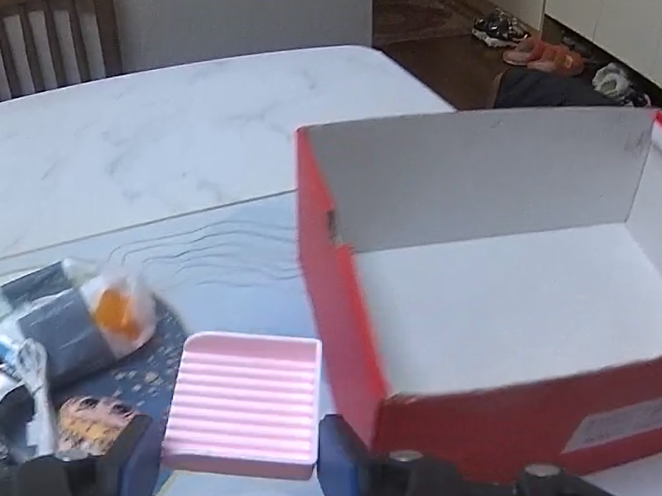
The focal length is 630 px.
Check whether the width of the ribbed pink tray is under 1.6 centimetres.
No
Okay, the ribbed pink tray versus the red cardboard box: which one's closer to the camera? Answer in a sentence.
That would be the ribbed pink tray.
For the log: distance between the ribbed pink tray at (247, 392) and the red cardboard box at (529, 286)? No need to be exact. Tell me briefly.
About 32 centimetres, straight-line.
